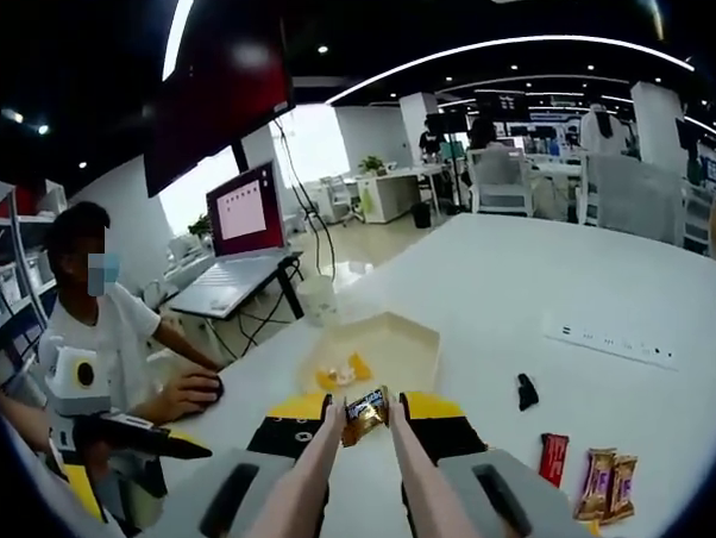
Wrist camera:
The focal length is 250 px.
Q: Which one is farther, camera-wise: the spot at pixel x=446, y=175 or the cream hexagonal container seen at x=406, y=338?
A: The spot at pixel x=446, y=175
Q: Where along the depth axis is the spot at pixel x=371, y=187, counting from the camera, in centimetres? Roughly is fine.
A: Approx. 378cm
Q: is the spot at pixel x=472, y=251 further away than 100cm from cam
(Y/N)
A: N
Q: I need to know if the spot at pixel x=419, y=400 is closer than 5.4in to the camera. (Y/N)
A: Y
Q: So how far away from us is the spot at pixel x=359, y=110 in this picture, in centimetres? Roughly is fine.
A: Approx. 514cm
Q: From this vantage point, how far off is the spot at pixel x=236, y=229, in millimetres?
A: Approx. 675mm
